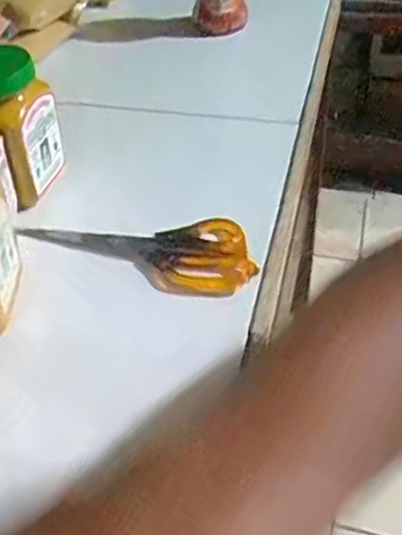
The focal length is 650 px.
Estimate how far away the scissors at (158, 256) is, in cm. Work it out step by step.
Opposite edges: (16, 234), (237, 223)
Physical size parallel to the image plane ≈ 15.3 cm
Size in the image = √((237 - 16)² + (234 - 223)²) = 221 px
Distance from the camera = focal length × physical size / size in the image = 650 × 15.3 / 221 = 45.0 cm
